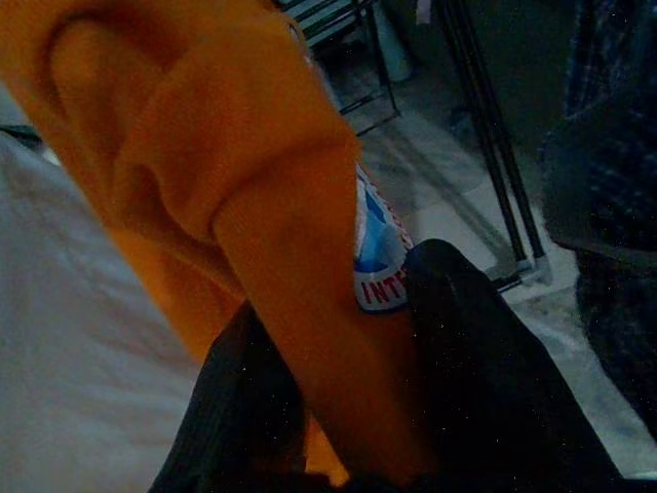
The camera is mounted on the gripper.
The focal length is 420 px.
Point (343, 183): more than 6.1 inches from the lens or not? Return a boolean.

False

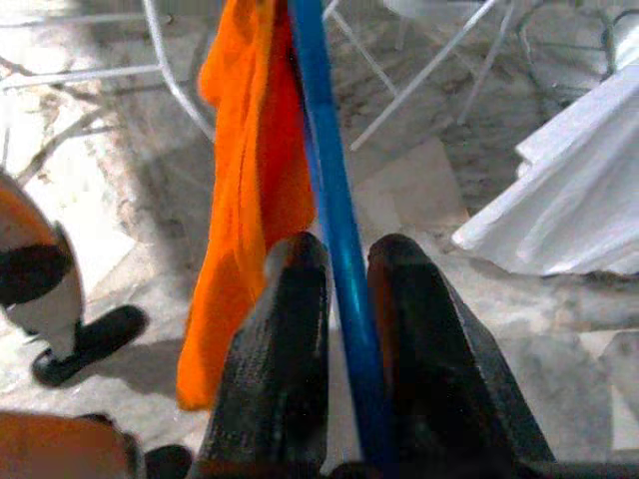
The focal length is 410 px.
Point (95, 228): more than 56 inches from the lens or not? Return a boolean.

False

